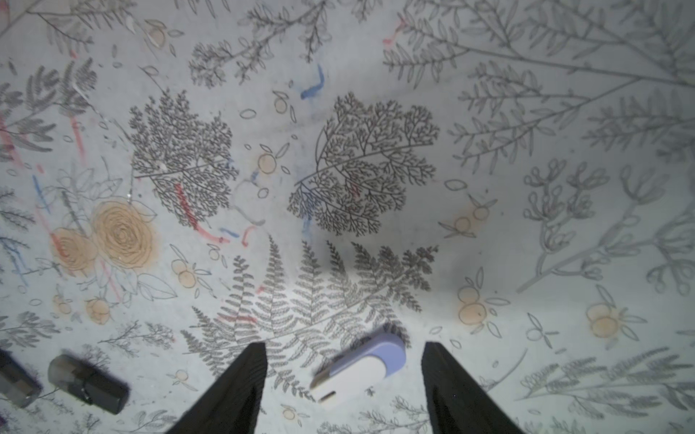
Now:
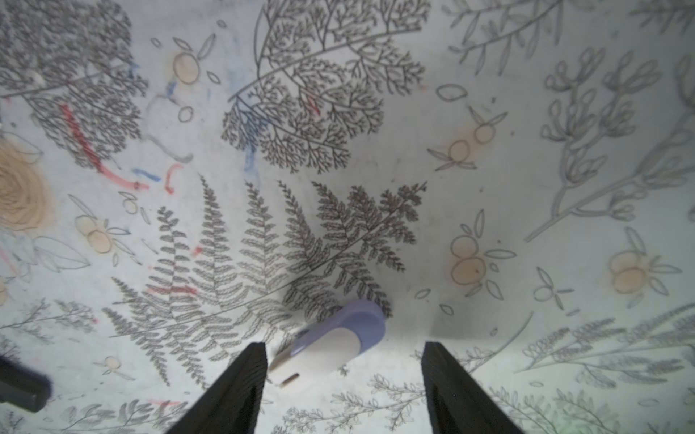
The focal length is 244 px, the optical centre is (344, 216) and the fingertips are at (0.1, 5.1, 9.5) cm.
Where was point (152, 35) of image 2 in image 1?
[246, 142]
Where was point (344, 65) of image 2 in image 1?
[378, 165]
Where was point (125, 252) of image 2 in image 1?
[205, 288]
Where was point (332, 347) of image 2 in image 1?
[362, 370]
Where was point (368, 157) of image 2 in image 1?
[394, 226]
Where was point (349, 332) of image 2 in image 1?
[376, 359]
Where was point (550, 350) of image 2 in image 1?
[543, 383]
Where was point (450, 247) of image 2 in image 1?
[457, 295]
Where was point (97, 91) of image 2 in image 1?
[202, 176]
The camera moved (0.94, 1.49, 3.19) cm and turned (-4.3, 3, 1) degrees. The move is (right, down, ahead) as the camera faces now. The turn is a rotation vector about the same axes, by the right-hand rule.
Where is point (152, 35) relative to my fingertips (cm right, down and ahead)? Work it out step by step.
Same point in image 1: (246, 142)
Lens distortion: small
Corrected for the turn = (246, 142) rotated by (4.3, -3, -1) degrees = (226, 121)
Disparity in y = 121 − 35 = 86 px
Pixels from centre = 121 − 216 = -95 px
Depth = (focal length × move down − pixels from centre × move ahead) ÷ disparity = (244 × 1.49 − (-95) × 3.19) ÷ 86 = (363.56 − (-303.05)) ÷ 86 = 666.61 ÷ 86 = 7.8 cm
Right of the camera ≈ -6.1 cm
Down from the camera ≈ -5.4 cm
Offset = (right, down, depth) − fingertips = (-6.1, -5.4, 7.8) − (0.1, 5.1, 9.5) = (-6.2, -10.5, -1.7) cm
Between the fingers? no
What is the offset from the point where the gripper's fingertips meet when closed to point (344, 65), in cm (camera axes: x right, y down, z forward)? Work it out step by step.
Same point in image 1: (378, 165)
Lens distortion: small
Corrected for the turn = (378, 165) rotated by (4.3, -3, -1) degrees = (365, 145)
Disparity in y = 145 − 65 = 80 px
Pixels from centre = 145 − 216 = -71 px
Depth = (focal length × move down − pixels from centre × move ahead) ÷ disparity = (244 × 1.49 − (-71) × 3.19) ÷ 80 = (363.56 − (-226.49)) ÷ 80 = 590.05 ÷ 80 = 7.4 cm
Right of the camera ≈ 0.0 cm
Down from the camera ≈ -4.3 cm
Offset = (right, down, depth) − fingertips = (0.0, -4.3, 7.4) − (0.1, 5.1, 9.5) = (-0.1, -9.4, -2.1) cm
Between the fingers? no
